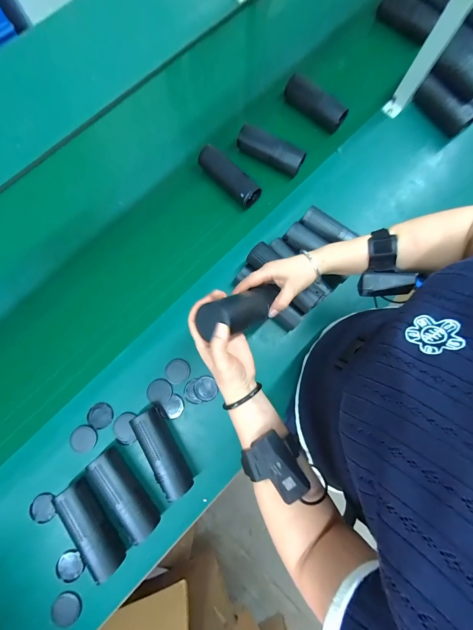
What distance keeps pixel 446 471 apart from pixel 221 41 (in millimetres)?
1275

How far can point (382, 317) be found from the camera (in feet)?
1.074

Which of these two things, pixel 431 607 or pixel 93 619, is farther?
pixel 93 619

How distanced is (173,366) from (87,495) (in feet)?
0.918

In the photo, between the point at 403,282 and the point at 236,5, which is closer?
the point at 403,282

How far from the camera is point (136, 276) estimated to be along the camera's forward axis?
660mm

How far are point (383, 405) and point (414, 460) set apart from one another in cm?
3.8

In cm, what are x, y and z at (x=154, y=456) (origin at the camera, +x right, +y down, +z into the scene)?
(-15.2, 26.2, 47.7)

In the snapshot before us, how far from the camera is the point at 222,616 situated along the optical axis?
63.4cm

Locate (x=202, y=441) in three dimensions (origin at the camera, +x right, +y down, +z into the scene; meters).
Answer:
(-0.070, 0.259, 0.530)

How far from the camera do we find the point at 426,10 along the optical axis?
2.478 ft

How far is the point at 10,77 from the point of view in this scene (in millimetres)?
1161

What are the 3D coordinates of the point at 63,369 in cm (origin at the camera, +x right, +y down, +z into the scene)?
(-39.5, 12.4, 59.0)

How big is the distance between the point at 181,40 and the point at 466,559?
1.403 metres

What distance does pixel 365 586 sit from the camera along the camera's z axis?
0.613 feet

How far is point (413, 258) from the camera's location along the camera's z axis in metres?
0.356

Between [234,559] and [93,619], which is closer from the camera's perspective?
[93,619]

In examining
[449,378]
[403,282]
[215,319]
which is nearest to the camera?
[449,378]

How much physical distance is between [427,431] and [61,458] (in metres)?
0.630

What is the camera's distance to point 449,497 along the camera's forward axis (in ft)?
0.461

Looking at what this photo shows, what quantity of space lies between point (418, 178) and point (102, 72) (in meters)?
1.347

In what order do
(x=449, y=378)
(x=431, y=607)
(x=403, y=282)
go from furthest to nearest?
(x=403, y=282) > (x=449, y=378) > (x=431, y=607)

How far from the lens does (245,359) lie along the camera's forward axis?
1.186 ft
